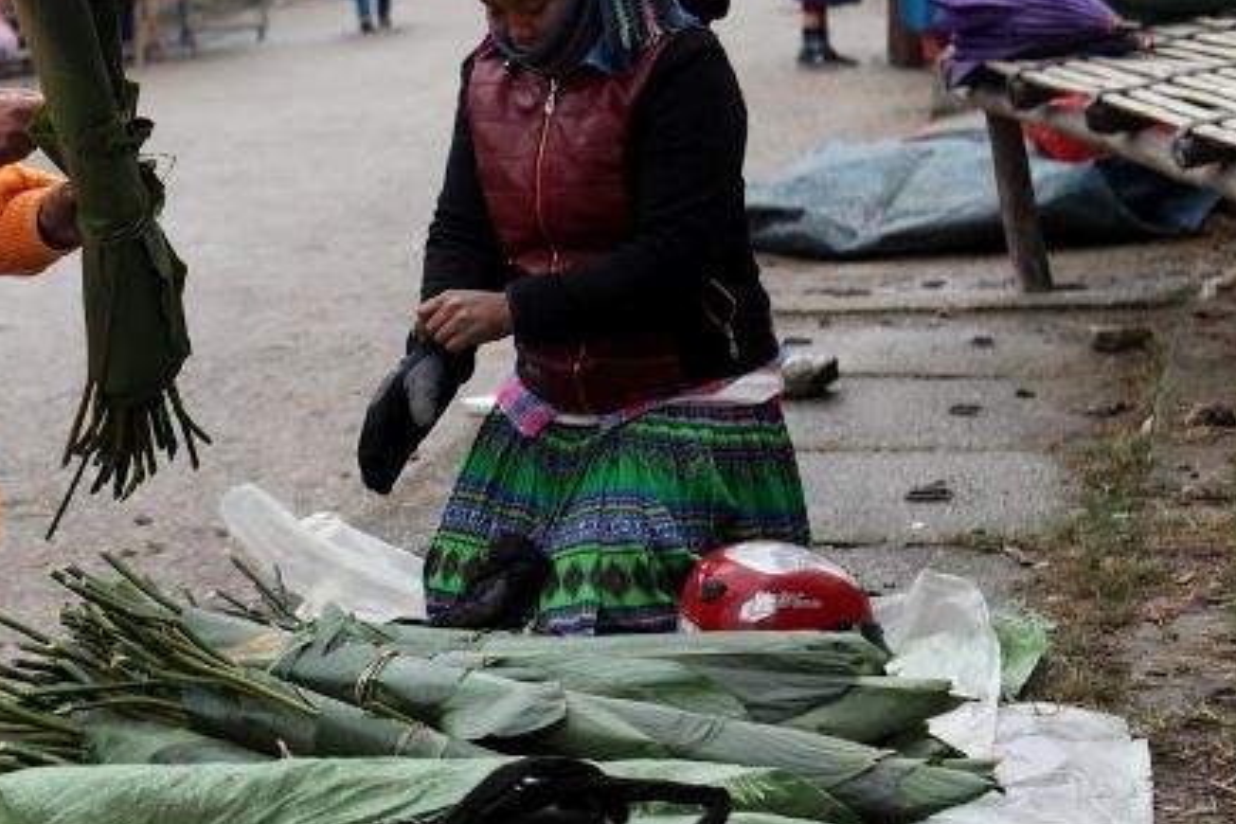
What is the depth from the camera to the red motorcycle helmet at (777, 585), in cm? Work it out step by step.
Edges: (678, 595), (868, 595)
Actual span across the line of sight: about 27.1 cm
Span in pixels = 868 - 678 = 190 px
Focal length: about 2560 px
Depth = focal length * actual span / span in pixels = 2560 * 27.1 / 190 = 365.1 cm
